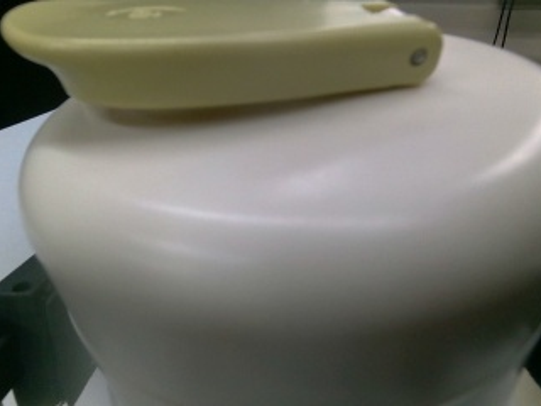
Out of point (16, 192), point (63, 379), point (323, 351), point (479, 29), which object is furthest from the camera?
point (479, 29)

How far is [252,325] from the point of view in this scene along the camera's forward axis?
1.80 inches

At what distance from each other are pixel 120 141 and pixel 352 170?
0.038 meters

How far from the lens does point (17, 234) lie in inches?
8.68

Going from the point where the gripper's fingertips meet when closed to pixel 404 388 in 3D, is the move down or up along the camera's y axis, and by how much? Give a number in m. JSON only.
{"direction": "down", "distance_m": 0.021}

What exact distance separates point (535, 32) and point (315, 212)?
1340 millimetres

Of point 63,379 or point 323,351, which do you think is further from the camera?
point 63,379

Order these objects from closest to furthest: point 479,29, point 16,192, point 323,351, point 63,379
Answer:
1. point 323,351
2. point 63,379
3. point 16,192
4. point 479,29

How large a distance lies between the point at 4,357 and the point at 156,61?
5.9 cm

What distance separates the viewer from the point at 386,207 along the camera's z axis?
0.158 feet

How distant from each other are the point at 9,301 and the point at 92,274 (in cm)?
2.7

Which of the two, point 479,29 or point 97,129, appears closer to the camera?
point 97,129

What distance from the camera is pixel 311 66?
6.0 cm

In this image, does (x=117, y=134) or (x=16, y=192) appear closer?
(x=117, y=134)

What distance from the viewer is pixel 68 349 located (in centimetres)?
7.1

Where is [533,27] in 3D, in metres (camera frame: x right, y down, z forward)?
(0.740, -0.493, 1.049)

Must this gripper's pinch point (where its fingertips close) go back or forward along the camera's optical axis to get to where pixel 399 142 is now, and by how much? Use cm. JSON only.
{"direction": "back", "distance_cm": 5.6}

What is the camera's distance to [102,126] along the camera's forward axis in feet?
0.202

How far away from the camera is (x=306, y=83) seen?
0.062 meters

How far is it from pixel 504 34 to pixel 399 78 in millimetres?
1303

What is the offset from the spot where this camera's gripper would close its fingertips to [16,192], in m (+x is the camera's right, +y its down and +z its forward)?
(-0.192, -0.015, 0.150)

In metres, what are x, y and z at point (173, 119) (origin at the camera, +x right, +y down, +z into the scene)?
(-0.017, -0.015, 0.064)

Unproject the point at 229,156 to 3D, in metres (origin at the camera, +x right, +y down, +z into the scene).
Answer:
(-0.006, -0.007, 0.055)

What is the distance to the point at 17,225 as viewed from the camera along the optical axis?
227 millimetres

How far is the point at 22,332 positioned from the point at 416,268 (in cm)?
6.9

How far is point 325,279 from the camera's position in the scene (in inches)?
1.76

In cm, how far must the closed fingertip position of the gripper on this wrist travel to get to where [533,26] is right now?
128.9
